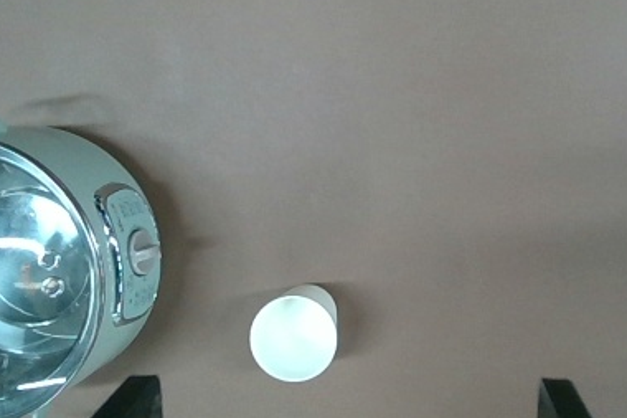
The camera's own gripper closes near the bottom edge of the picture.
1. Is the gap between the fingertips and the white cup smaller than 80 cm? True or false?
True.
